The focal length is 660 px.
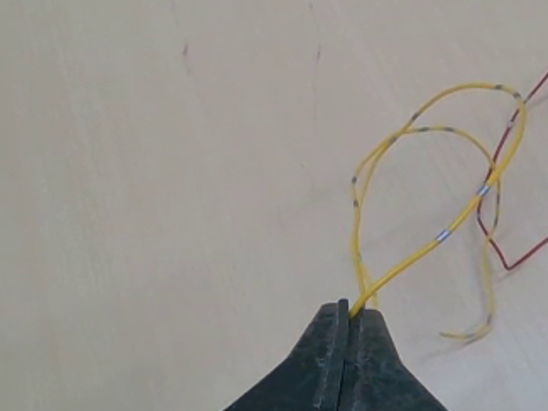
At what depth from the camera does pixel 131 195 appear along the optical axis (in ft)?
1.22

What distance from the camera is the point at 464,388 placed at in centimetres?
27.7

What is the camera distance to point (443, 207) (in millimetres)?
311

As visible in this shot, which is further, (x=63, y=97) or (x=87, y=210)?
(x=63, y=97)

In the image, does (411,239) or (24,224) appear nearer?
(411,239)

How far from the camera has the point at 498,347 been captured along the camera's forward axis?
279 mm

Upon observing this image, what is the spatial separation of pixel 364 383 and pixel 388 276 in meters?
0.22

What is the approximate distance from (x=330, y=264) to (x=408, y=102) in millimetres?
93

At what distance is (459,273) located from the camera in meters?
0.30

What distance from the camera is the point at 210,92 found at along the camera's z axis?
14.94 inches

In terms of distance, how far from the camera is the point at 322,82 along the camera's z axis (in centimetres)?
35.9

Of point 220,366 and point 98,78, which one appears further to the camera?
point 98,78

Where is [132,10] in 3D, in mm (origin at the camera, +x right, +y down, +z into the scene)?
(-82, -116, 420)

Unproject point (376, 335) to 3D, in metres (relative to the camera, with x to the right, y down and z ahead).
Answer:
(0.019, 0.024, 0.119)

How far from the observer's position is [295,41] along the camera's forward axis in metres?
0.37

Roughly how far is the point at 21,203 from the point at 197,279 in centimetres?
12.0

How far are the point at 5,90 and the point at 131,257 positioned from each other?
14.6cm

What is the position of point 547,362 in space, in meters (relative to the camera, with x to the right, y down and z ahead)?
(0.118, 0.068, 0.269)

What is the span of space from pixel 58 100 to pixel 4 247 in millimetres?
91

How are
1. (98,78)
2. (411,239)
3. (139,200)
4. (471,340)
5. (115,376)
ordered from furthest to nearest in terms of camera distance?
(98,78)
(139,200)
(115,376)
(411,239)
(471,340)

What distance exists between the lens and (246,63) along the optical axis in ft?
1.24

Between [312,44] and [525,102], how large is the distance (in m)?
0.12

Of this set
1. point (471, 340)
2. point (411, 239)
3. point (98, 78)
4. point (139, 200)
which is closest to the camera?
point (471, 340)
